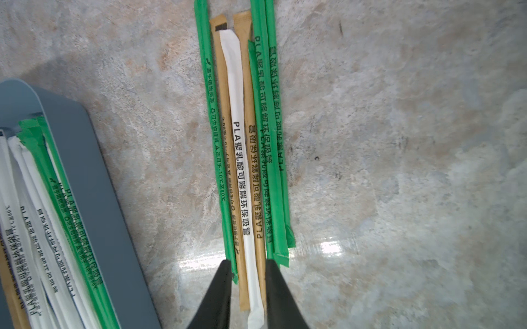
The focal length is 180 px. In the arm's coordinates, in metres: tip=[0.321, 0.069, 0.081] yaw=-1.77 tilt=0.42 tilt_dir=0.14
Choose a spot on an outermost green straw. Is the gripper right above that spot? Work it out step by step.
Outermost green straw: pixel (289, 235)
Where the gripper would land: (267, 223)
Offset right in the picture ≈ 0.019 m
Offset up in the picture ≈ -0.010 m
Picture right, in the arm's axes = (cos(yaw), sin(yaw)) = (cos(-1.77), sin(-1.77)) = (-0.198, -0.980)
Picture up, in the arm's axes = (-sin(yaw), cos(yaw)) = (0.980, -0.198)
Move = offset right * picture right + offset up * picture up = 0.019 * (-0.198, -0.980) + (-0.010) * (0.980, -0.198) = (-0.014, -0.017) m
Goal = tip + move = (0.321, 0.069) + (-0.014, -0.017) = (0.307, 0.052) m
Distance to move = sqrt((-0.014)^2 + (-0.017)^2) = 0.022 m
Lined up (within 0.02 m)? 0.022 >= 0.02, so no
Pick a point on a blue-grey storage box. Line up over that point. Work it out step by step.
Blue-grey storage box: pixel (110, 247)
Where the gripper would land: (267, 223)
Offset right in the picture ≈ -0.130 m
Offset up in the picture ≈ -0.021 m
Picture right, in the arm's axes = (cos(yaw), sin(yaw)) = (cos(-1.77), sin(-1.77)) = (-0.198, -0.980)
Picture up, in the arm's axes = (-sin(yaw), cos(yaw)) = (0.980, -0.198)
Move = offset right * picture right + offset up * picture up = -0.130 * (-0.198, -0.980) + (-0.021) * (0.980, -0.198) = (0.005, 0.132) m
Goal = tip + move = (0.321, 0.069) + (0.005, 0.132) = (0.326, 0.201) m
Distance to move = sqrt(0.005^2 + 0.132^2) = 0.132 m
Lined up before the move (within 0.02 m)? 0.132 >= 0.02, so no
